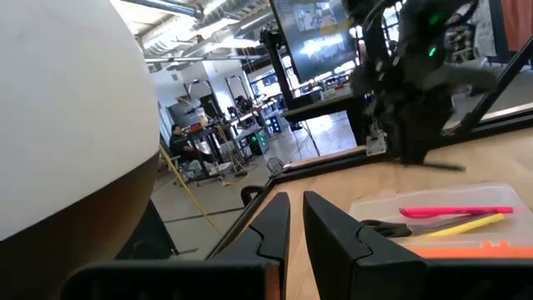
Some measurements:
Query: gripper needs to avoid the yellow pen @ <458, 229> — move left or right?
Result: left
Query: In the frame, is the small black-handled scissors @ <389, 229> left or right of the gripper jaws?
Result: right
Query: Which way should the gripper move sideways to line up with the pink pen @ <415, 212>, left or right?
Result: right
